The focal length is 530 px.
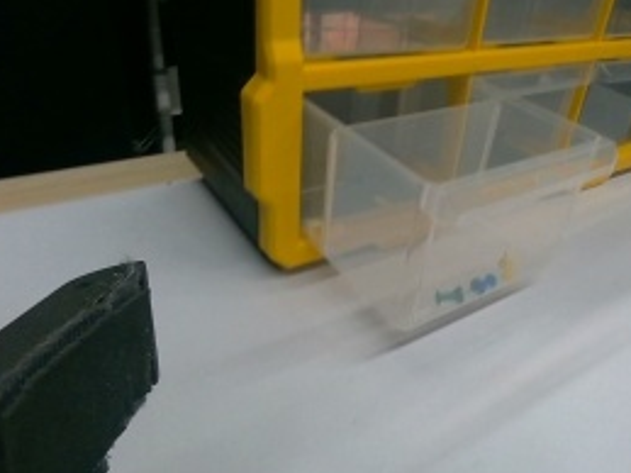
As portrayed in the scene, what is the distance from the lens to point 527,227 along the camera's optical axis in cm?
25.4

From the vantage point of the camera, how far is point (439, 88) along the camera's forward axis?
312mm

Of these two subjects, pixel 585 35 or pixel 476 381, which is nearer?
pixel 476 381

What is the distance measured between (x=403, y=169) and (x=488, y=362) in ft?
0.391

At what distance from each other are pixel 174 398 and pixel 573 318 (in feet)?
0.726

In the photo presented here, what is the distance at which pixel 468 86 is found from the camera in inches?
12.46

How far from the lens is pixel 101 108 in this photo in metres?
1.331

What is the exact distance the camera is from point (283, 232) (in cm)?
29.1

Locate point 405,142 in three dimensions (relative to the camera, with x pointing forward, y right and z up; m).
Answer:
(0.276, 0.048, 0.049)

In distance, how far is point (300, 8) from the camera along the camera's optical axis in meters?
0.239

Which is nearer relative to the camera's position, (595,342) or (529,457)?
(529,457)

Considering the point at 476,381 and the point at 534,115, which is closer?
the point at 476,381

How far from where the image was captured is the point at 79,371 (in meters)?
0.069

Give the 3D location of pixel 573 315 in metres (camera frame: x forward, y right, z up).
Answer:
(0.296, 0.151, -0.046)

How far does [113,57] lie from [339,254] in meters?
1.212

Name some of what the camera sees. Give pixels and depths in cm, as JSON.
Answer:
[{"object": "drawer", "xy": [459, 203], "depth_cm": 20.2}]

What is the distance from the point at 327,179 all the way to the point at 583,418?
16.6cm

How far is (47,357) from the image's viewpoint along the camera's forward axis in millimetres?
64
